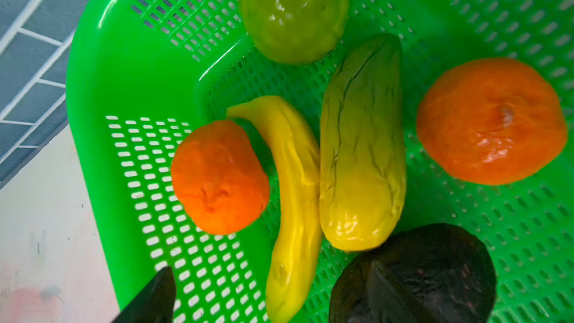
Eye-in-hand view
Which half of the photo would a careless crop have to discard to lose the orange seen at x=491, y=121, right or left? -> Right
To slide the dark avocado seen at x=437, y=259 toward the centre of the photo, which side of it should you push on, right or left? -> Right
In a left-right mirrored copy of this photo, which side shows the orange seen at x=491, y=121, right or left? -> Left
